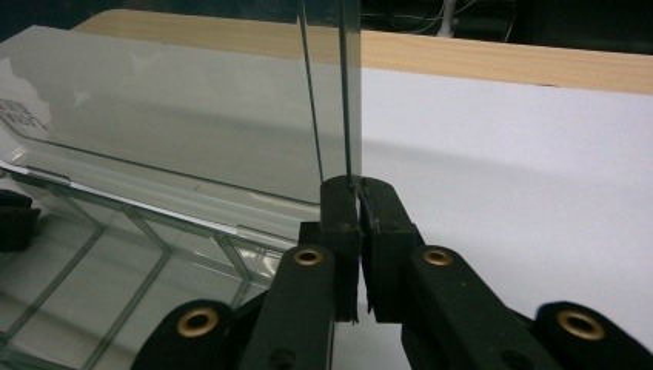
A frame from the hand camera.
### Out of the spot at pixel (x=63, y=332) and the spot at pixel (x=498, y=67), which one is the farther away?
spot at pixel (x=498, y=67)

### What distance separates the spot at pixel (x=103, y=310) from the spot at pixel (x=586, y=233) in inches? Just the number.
9

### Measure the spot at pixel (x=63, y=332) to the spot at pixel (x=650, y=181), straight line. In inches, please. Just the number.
12

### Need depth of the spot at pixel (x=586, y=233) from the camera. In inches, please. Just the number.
6

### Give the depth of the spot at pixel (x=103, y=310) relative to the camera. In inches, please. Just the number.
6

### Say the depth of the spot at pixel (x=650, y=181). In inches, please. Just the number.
7

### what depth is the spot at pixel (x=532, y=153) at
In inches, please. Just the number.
8

